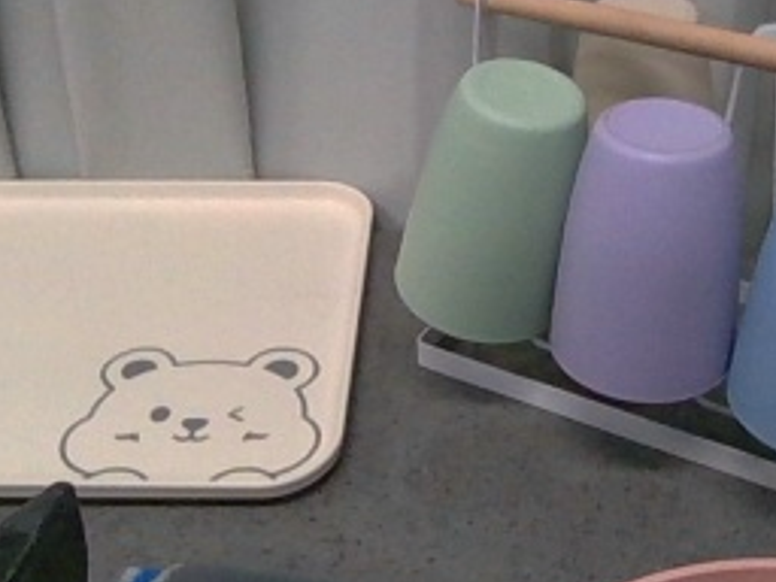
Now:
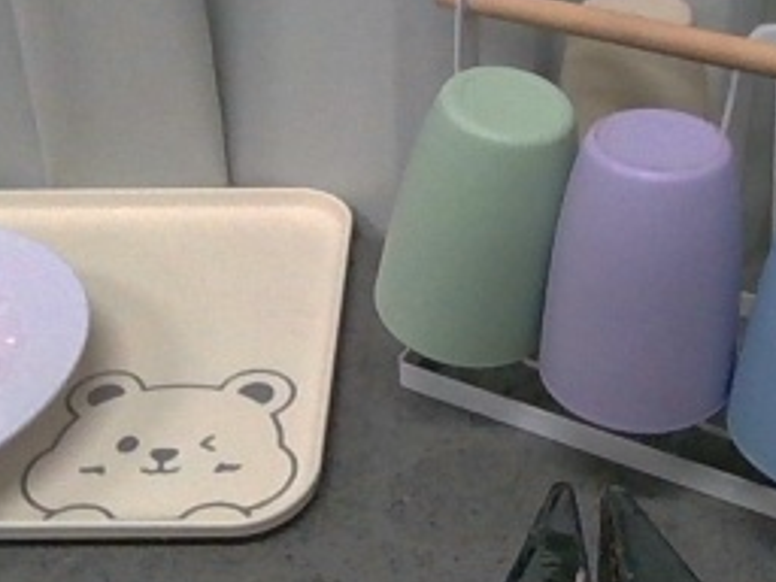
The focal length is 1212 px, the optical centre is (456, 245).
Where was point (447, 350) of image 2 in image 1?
[463, 325]
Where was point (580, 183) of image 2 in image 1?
[590, 166]
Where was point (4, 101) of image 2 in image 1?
[42, 94]
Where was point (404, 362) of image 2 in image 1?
[422, 341]
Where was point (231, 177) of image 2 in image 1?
[258, 169]
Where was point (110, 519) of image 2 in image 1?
[144, 481]
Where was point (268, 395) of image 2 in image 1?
[292, 371]
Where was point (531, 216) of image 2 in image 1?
[544, 198]
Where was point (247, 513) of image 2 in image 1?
[272, 477]
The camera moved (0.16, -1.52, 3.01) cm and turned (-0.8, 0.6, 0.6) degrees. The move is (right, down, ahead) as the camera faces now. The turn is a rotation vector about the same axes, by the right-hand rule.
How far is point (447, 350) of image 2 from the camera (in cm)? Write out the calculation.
Match in image 1: (463, 325)
Lens distortion: small
Corrected for the turn = (463, 325) rotated by (0.8, -0.6, -0.6) degrees = (451, 308)
Disparity in y = 308 - 350 = -42 px
Pixels from centre = 308 - 245 = 63 px
Depth = (focal length × move down - pixels from centre × move ahead) / disparity = (1212 × (-1.52) - 63 × 3.01) / (-42) = (-1842.24 - 189.63) / (-42) = -2031.87 / (-42) = 48.4 cm
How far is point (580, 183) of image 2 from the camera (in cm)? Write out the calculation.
Match in image 1: (590, 166)
Lens distortion: small
Corrected for the turn = (590, 166) rotated by (0.8, -0.6, -0.6) degrees = (576, 148)
Disparity in y = 148 - 183 = -35 px
Pixels from centre = 148 - 245 = -97 px
Depth = (focal length × move down - pixels from centre × move ahead) / disparity = (1212 × (-1.52) - (-97) × 3.01) / (-35) = (-1842.24 - (-291.97)) / (-35) = -1550.27 / (-35) = 44.3 cm
